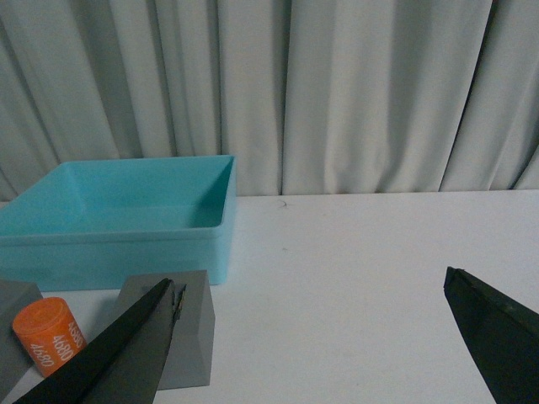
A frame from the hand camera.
If a vertical line is drawn on the image halfway between the cylinder at column 45, row 327 and the rectangular-recess gray cube at column 188, row 366, is the rectangular-recess gray cube at column 188, row 366 to its left or right? -> right
To approach the cylinder at column 45, row 327, should a gripper at the image's centre head right or left in the picture? -> left
Nudging the rectangular-recess gray cube at column 188, row 366 sideways with fingers on its left side in the camera's view: away from the gripper or toward the gripper? -> toward the gripper
